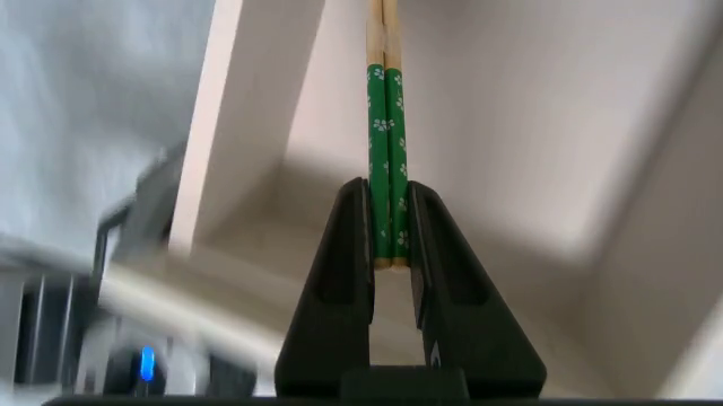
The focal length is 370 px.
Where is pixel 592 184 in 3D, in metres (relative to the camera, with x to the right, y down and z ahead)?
(0.218, -0.017, 0.349)

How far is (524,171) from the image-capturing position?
0.359 meters

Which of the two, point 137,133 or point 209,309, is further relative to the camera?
point 137,133

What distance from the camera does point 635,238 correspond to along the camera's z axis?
30.3cm

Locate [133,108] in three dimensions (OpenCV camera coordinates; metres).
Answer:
(-0.518, -0.213, 0.835)

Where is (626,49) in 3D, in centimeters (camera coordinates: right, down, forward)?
(22.9, -13.3, 32.0)

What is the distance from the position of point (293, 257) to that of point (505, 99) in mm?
246

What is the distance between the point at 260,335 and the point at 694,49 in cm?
39.9

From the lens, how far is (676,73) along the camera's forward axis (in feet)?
1.016

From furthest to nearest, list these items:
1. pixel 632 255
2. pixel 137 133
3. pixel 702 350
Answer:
pixel 137 133
pixel 632 255
pixel 702 350

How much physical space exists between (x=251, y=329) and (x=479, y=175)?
25.2 cm

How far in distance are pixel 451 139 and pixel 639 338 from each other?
0.719 feet

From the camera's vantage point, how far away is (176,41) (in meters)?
0.787

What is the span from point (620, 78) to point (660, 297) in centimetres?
19.1

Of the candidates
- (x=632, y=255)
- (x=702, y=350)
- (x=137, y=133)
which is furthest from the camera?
(x=137, y=133)

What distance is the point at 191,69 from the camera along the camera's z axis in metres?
0.790

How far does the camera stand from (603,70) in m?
0.328

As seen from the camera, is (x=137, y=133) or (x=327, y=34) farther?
(x=137, y=133)

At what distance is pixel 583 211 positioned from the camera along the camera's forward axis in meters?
0.356

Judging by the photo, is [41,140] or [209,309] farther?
[41,140]

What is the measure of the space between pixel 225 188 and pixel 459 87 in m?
0.234

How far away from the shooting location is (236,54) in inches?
9.81

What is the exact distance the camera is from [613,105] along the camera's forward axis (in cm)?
33.2
